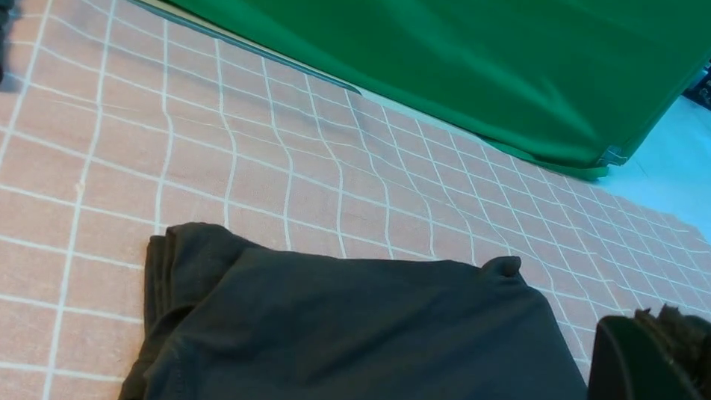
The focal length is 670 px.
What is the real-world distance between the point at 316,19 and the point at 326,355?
39.9cm

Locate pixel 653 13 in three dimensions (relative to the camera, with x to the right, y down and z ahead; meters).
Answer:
(0.348, -0.218, 0.772)

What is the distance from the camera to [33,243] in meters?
0.396

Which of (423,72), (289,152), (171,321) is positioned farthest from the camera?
(423,72)

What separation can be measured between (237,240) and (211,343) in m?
0.094

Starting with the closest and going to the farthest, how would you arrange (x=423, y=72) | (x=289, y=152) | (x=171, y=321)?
1. (x=171, y=321)
2. (x=289, y=152)
3. (x=423, y=72)

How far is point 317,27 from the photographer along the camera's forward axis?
27.88 inches

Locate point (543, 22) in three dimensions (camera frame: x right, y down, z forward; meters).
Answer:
(0.213, -0.201, 0.754)

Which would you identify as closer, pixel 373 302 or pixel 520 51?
pixel 373 302

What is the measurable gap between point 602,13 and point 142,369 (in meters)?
0.638

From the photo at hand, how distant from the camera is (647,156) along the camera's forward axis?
3.701 feet

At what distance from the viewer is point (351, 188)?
22.98 inches

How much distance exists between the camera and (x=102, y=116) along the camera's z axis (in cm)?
48.1

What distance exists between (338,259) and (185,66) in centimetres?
24.3

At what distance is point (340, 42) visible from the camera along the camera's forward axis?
725 millimetres

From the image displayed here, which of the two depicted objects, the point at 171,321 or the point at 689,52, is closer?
the point at 171,321

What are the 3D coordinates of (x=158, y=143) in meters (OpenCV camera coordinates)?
(-0.141, -0.040, 0.495)

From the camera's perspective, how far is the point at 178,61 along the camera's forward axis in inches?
23.98

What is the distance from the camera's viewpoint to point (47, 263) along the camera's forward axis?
39.2 centimetres

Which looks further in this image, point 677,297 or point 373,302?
point 677,297

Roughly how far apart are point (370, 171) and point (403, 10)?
0.200m

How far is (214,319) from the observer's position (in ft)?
1.266

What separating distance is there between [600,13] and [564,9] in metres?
0.047
